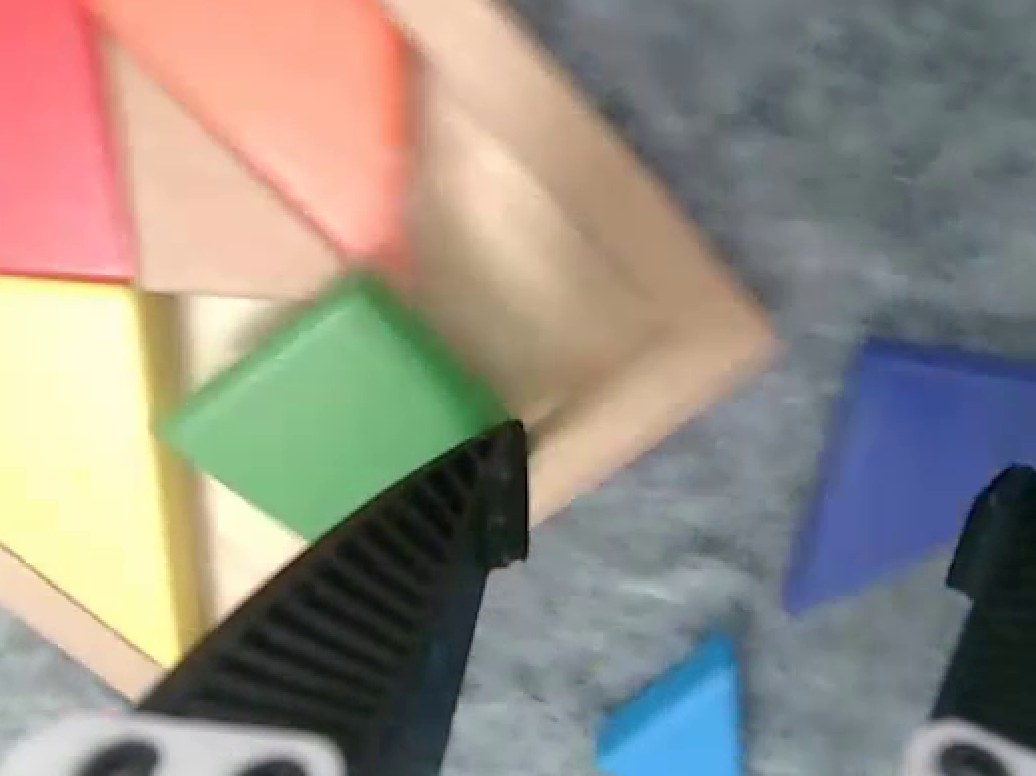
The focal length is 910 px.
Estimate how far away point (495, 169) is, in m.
0.117
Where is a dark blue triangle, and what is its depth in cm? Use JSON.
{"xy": [972, 446], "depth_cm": 12.6}
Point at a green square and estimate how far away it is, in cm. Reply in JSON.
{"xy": [333, 410], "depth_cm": 12.1}
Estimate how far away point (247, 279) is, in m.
0.118
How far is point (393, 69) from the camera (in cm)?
10.6
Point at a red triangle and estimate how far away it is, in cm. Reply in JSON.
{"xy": [11, 45], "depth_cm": 10.6}
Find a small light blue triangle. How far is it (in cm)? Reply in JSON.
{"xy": [684, 718], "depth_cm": 14.9}
